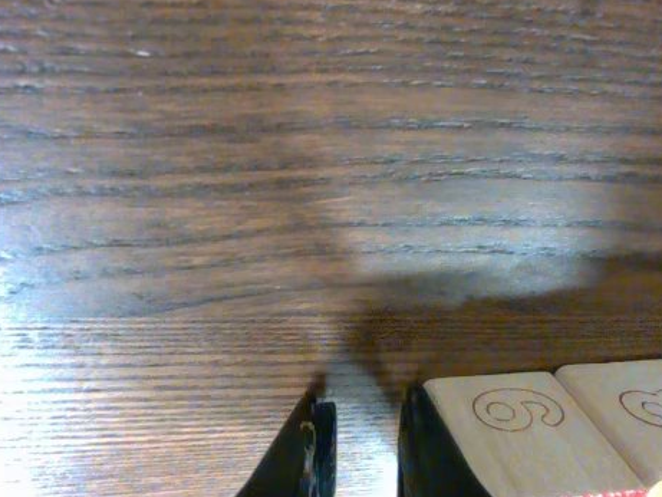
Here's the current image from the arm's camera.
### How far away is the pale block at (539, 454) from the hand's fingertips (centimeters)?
about 3.7 centimetres

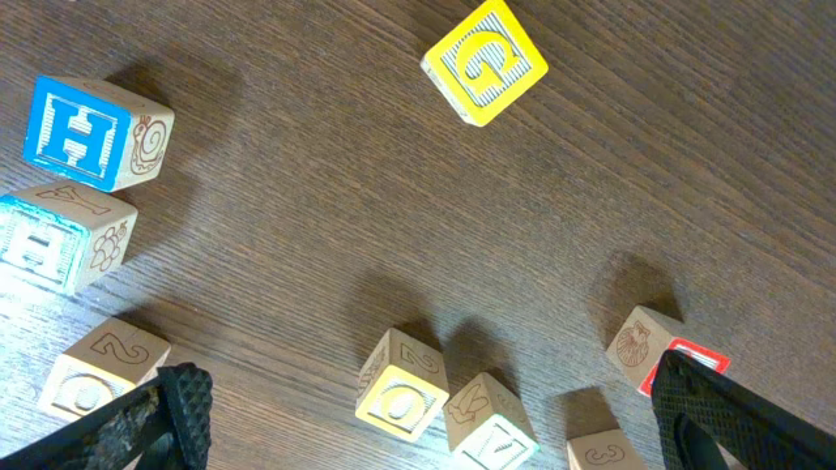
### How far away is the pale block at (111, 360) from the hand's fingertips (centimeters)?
about 14.8 centimetres

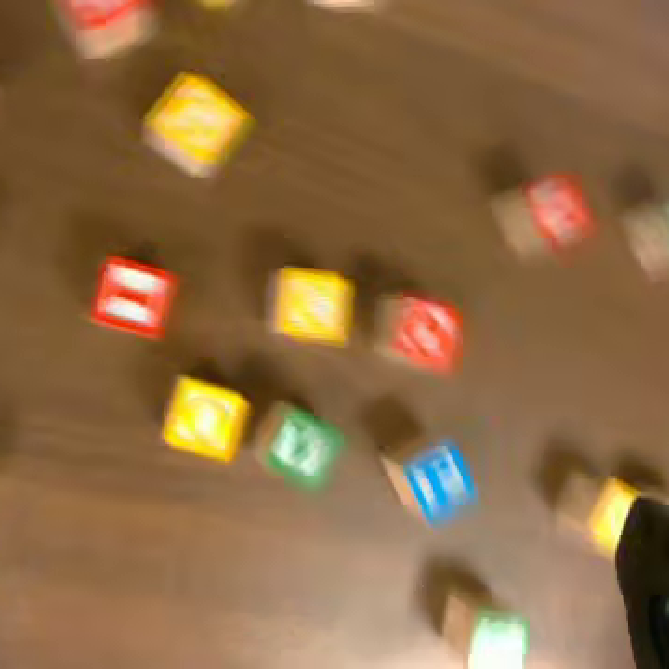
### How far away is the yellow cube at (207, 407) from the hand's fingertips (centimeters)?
about 18.6 centimetres

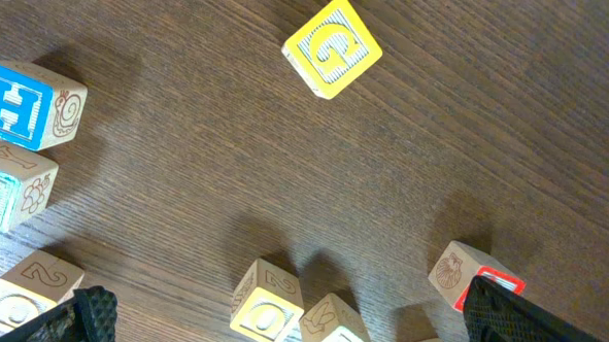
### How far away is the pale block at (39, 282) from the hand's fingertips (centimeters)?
about 14.8 centimetres

